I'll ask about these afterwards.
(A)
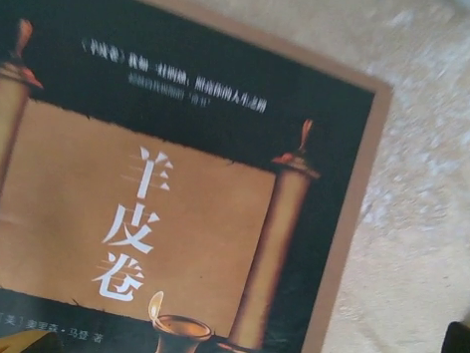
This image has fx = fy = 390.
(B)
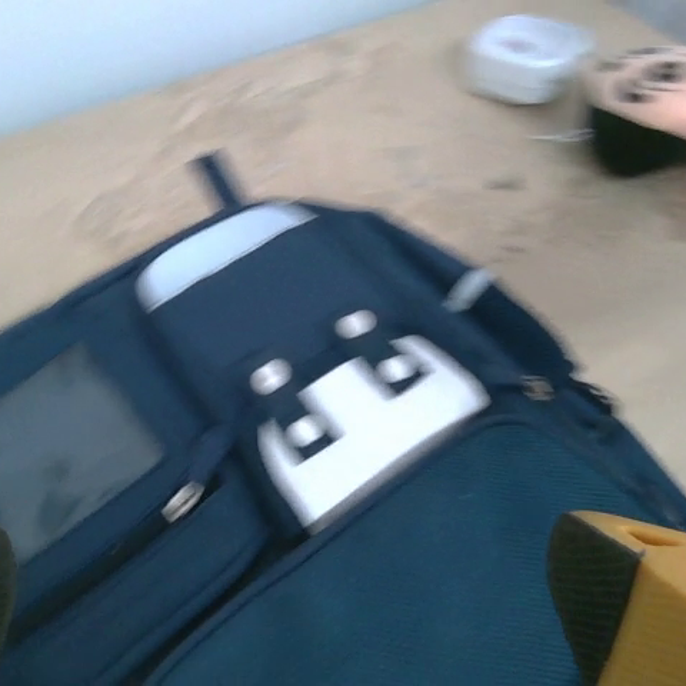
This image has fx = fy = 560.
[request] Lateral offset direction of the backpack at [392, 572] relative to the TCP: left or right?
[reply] Pretty sure it's right.
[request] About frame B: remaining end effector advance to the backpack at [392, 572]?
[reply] That'd be 9.3 cm.
